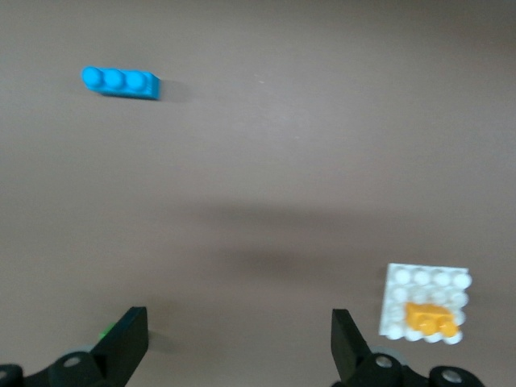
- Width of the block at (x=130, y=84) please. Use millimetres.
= 40
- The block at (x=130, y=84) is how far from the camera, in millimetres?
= 436
